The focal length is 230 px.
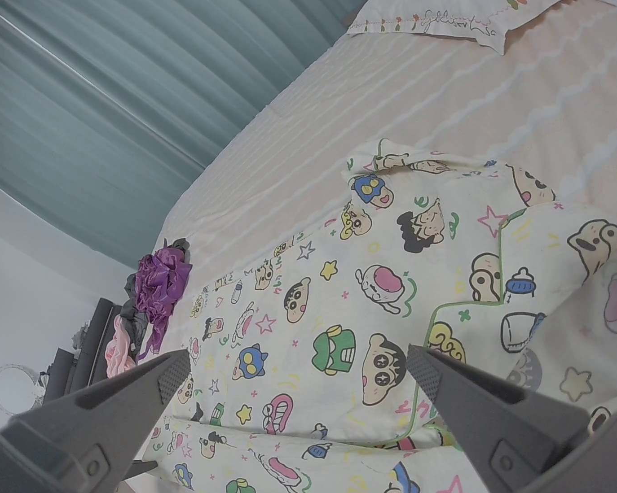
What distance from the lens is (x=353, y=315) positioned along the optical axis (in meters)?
0.215

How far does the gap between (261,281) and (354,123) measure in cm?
31.4

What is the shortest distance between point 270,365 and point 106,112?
180.0 centimetres

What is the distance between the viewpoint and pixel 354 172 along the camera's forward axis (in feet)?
0.870

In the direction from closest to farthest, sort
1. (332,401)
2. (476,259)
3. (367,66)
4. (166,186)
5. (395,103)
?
(476,259), (332,401), (395,103), (367,66), (166,186)

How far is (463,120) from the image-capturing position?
8.76 inches

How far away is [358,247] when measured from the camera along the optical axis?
24.6cm

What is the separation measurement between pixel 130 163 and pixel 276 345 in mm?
1777

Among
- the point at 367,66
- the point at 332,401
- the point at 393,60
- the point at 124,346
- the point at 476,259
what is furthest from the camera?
the point at 124,346

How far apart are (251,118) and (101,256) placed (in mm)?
2210

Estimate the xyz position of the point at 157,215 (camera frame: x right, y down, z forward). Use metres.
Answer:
(-1.244, -0.253, 1.678)

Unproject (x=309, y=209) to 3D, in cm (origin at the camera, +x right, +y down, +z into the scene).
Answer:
(0.2, -5.4, 34.3)

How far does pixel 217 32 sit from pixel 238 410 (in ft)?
5.134

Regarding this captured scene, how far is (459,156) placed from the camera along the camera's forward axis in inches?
7.28

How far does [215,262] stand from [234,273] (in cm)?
13.4

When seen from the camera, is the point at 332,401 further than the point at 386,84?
No

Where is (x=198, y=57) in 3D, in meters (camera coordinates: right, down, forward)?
(-0.604, -1.063, 0.983)

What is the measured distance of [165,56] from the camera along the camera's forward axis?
0.929 metres

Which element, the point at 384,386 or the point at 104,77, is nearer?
the point at 384,386

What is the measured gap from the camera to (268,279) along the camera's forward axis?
324mm

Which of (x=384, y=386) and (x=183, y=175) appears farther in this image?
(x=183, y=175)

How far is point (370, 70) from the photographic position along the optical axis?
44.9 centimetres

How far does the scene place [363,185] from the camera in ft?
0.826
